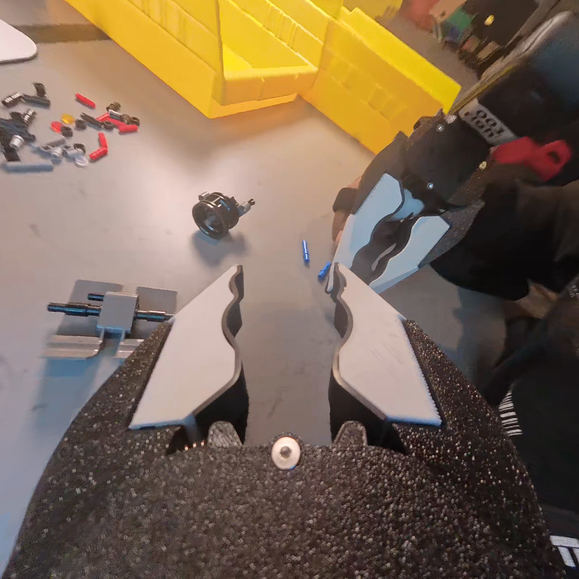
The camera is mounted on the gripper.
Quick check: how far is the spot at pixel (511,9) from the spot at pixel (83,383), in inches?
209.6 inches
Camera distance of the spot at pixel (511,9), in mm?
3065 millimeters
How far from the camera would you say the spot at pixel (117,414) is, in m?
0.063 meters
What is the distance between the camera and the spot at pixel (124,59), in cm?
29.4 centimeters
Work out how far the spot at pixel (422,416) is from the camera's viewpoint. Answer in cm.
6.2 centimeters
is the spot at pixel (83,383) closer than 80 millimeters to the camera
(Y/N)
N
